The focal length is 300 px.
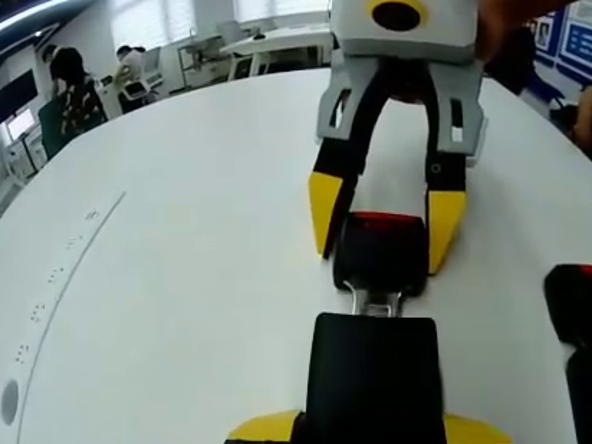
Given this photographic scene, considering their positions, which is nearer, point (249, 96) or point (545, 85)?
point (249, 96)

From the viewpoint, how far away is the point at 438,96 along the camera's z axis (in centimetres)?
15.3

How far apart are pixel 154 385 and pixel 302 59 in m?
2.60

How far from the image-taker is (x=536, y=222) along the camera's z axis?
179 mm

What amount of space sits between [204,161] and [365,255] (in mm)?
240

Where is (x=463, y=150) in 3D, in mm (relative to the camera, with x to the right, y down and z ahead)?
(88, -43, 146)

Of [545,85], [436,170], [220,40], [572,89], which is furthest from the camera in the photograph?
[220,40]

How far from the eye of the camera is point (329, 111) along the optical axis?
0.18 metres

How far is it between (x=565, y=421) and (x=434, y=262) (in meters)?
0.11

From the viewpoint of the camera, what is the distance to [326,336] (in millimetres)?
107

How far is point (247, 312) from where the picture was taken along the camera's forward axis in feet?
0.54

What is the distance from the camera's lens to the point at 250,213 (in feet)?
0.77

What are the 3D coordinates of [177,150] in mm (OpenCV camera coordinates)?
(-159, -98, 375)

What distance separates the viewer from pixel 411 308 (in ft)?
0.48

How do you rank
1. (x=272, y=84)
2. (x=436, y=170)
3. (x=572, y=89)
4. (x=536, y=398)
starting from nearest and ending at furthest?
(x=536, y=398) → (x=436, y=170) → (x=272, y=84) → (x=572, y=89)

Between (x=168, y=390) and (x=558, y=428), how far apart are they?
0.655 feet

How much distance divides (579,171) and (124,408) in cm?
45.9

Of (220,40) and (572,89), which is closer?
(572,89)

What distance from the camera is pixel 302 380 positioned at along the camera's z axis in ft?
0.42

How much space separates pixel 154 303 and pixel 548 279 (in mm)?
246

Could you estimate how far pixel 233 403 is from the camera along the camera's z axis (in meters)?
0.13

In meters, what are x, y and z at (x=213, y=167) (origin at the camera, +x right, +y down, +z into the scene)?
(-0.088, -0.058, 0.310)

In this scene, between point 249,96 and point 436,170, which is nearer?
point 436,170
